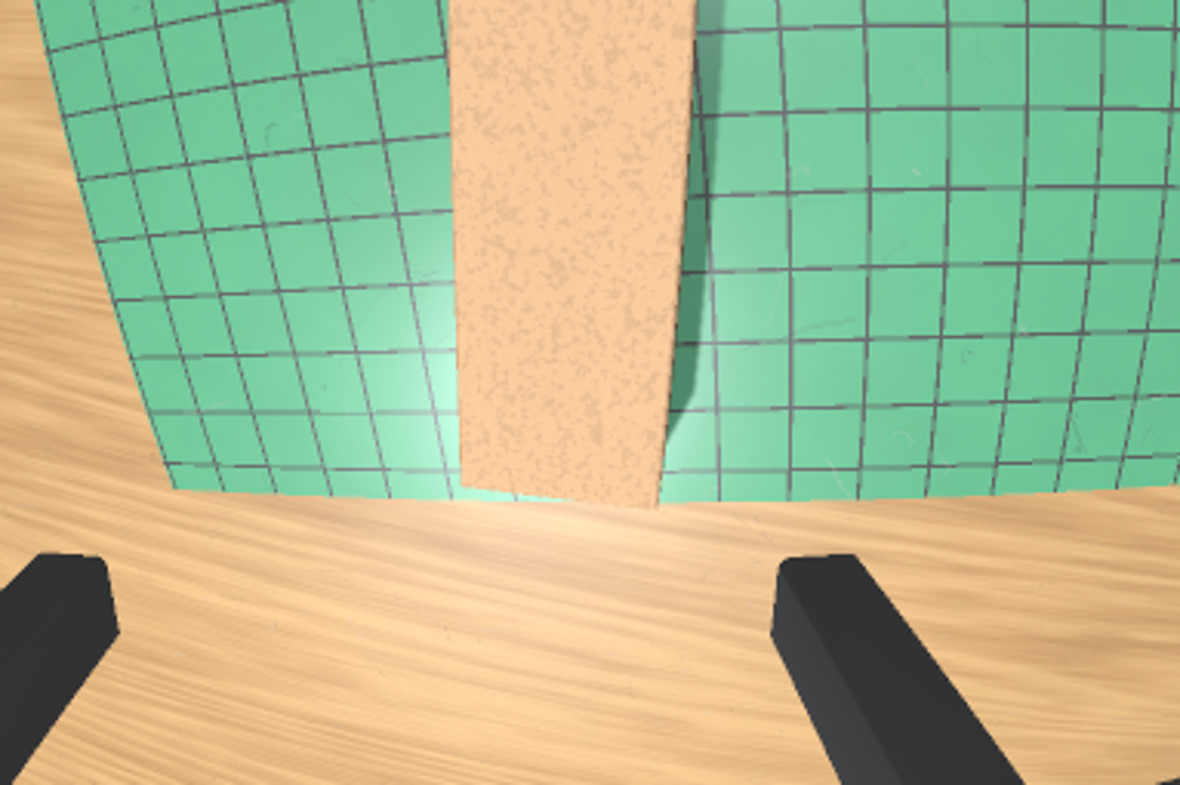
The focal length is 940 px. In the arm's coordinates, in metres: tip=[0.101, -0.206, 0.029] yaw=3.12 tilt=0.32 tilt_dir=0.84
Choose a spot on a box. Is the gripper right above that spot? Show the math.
Box: at (568, 226)
Where the gripper would land: (578, 257)
Offset right in the picture ≈ -0.002 m
Offset up in the picture ≈ 0.007 m
Picture right, in the arm's axes = (cos(yaw), sin(yaw)) = (cos(3.12), sin(3.12)) = (-1.000, 0.022)
Picture up, in the arm's axes = (-sin(yaw), cos(yaw)) = (-0.022, -1.000)
Move = offset right · picture right + offset up · picture up = -0.002 · (-1.000, 0.022) + 0.007 · (-0.022, -1.000) = (0.002, -0.007) m
Target = tip + move = (0.101, -0.206) + (0.002, -0.007) = (0.103, -0.213) m
Length of the move = √(0.002² + (-0.007)²) = 0.007 m
Lined up (within 0.02 m)? 0.007 < 0.02, so yes
